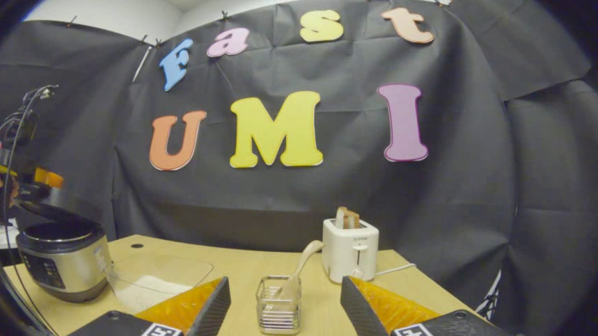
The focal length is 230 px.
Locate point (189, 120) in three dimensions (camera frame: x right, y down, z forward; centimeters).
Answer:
(-46.9, -25.4, 91.0)

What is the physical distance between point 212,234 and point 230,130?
47.4cm

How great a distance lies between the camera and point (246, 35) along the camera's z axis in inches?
37.42

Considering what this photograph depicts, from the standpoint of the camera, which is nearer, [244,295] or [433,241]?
[244,295]

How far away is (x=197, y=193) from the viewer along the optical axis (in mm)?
839

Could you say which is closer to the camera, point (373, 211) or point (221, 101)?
point (373, 211)

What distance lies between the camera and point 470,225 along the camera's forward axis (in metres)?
0.62

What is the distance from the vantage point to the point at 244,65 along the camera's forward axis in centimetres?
90.3

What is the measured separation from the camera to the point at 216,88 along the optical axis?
3.008 ft

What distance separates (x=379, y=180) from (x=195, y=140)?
724 mm

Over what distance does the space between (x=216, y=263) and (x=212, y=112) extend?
673 millimetres

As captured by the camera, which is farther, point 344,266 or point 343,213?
point 343,213

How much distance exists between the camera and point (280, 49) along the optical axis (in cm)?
88.4

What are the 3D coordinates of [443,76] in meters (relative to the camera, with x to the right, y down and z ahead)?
(0.548, -0.412, 0.679)

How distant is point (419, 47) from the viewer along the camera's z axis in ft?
2.37

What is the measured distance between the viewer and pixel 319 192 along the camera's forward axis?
2.465ft

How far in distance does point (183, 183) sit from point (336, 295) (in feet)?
2.46

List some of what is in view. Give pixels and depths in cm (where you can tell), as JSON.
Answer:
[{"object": "wooden spoon", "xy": [305, 259], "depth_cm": 38.4}, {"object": "clear chopstick holder", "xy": [278, 305]}, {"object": "white toaster", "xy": [350, 249], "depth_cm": 49.5}, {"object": "rice cooker", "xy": [63, 263]}]
